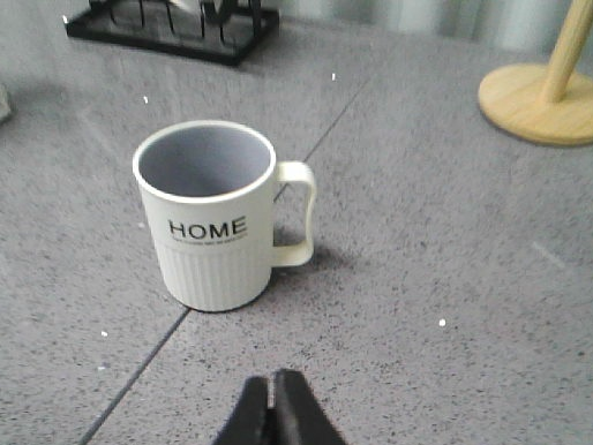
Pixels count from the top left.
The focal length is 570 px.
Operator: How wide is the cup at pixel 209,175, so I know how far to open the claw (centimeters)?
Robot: roughly 10.1 cm
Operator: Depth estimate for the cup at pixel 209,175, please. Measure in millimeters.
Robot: About 371 mm from the camera.
